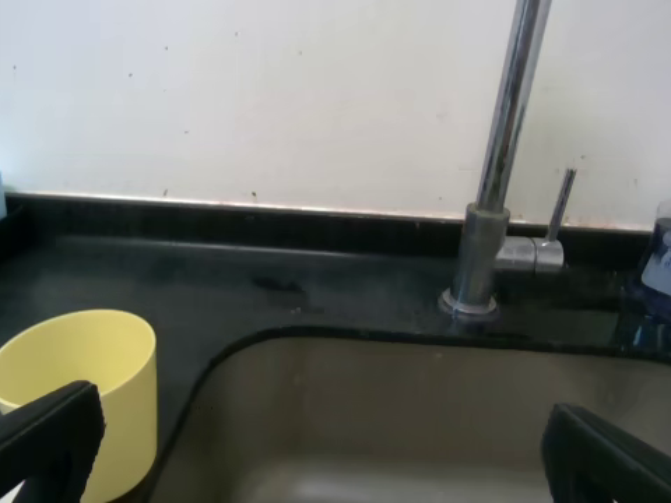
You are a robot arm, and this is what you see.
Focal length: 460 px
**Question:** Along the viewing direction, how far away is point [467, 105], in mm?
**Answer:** 458 millimeters

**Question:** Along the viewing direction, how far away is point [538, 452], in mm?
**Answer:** 438 millimeters

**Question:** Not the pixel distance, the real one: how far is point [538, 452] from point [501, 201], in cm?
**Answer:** 24 centimeters

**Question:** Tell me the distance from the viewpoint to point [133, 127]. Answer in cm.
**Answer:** 47 centimeters

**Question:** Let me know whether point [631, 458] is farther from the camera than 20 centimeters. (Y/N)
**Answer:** N

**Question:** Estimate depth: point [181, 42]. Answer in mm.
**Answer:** 438 millimeters

